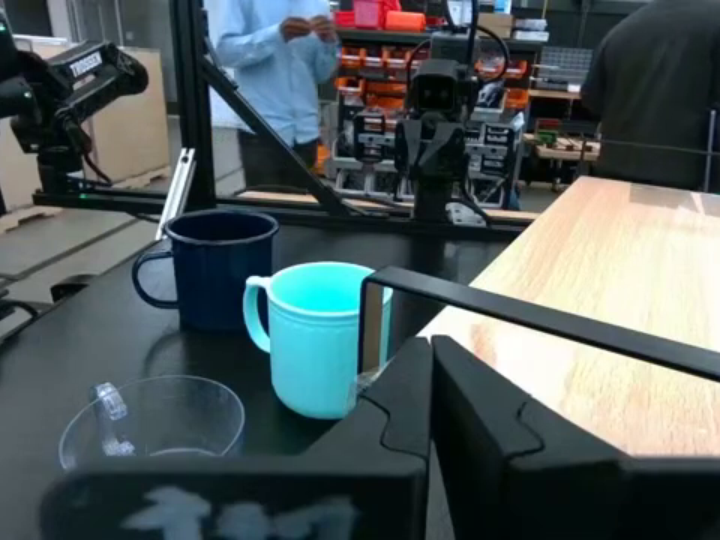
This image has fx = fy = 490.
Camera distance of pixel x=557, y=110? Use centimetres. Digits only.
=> 337.3
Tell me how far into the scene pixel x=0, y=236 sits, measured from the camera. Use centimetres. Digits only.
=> 298.6
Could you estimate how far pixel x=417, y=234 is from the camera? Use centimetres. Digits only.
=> 71.1
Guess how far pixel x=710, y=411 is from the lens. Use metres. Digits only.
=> 0.134
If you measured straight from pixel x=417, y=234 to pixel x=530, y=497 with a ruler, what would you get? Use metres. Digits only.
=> 0.669
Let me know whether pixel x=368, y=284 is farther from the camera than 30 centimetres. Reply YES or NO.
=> NO
